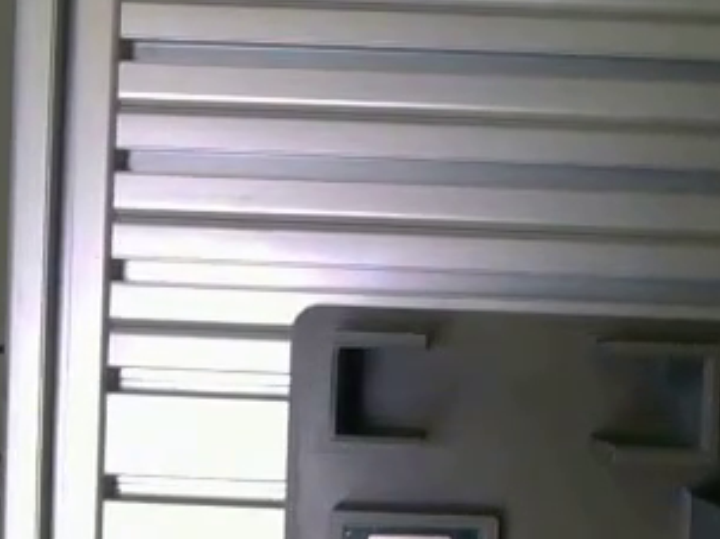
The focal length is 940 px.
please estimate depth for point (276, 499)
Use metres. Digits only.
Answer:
0.34
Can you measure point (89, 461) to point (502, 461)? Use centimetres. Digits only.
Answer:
15
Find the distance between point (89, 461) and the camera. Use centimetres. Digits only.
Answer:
34
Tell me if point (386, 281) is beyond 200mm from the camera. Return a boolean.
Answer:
true
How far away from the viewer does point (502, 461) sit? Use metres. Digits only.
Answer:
0.33
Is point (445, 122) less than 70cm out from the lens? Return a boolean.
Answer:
true
